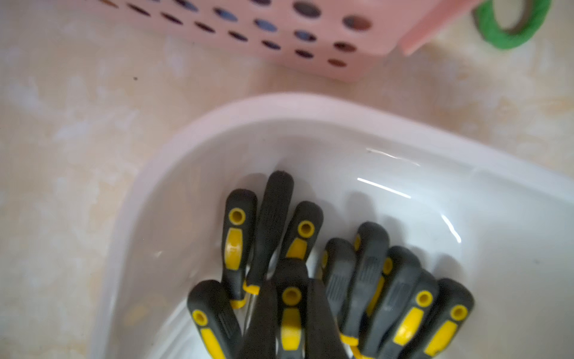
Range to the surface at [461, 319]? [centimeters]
I'd say 10.5 cm.
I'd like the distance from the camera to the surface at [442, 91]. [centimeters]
Roughly 10.9 cm.
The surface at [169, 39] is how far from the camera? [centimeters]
The camera is 11.0 cm from the surface at [169, 39].
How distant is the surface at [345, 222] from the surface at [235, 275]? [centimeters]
Estimated: 6.6 cm.
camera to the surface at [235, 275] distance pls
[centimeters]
The depth is 10.6 cm.
